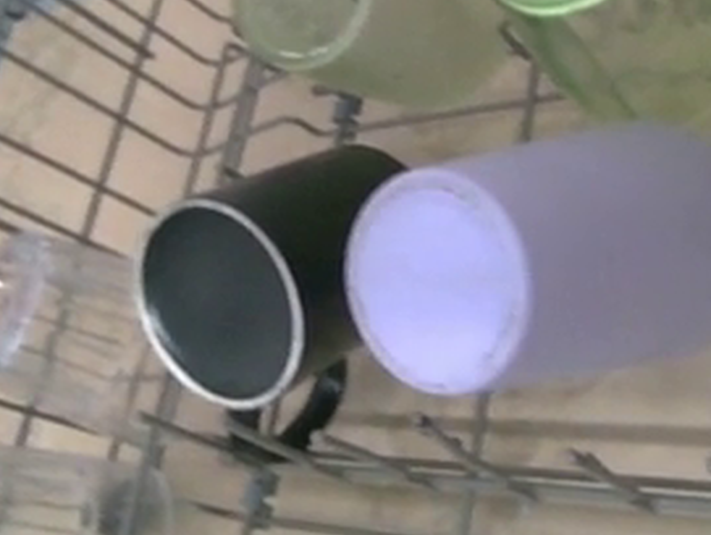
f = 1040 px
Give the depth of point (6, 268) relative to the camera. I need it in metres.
Estimated at 0.460 metres.
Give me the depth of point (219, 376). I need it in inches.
15.4 inches from the camera.
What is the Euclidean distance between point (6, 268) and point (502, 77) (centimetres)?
Best guess: 23.3 centimetres.
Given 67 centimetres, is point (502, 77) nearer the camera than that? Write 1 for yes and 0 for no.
1
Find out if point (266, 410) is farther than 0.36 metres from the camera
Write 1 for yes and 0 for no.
1
